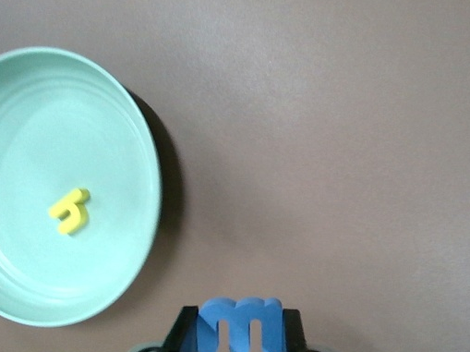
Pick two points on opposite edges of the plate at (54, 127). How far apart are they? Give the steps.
True size ≈ 19.2 cm
Opposite edges: (62, 50), (62, 324)
Size in pixels = 324 − 50 = 274 px
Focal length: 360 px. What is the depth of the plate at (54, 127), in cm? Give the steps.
Depth = focal length × true size / size in pixels = 360 × 19.2 / 274 = 25.2 cm
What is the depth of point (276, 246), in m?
0.25
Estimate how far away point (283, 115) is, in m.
0.24
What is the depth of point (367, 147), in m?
0.23
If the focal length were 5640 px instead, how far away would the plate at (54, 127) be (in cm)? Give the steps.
Depth = focal length × true size / size in pixels = 5640 × 19.2 / 274 = 395.2 cm
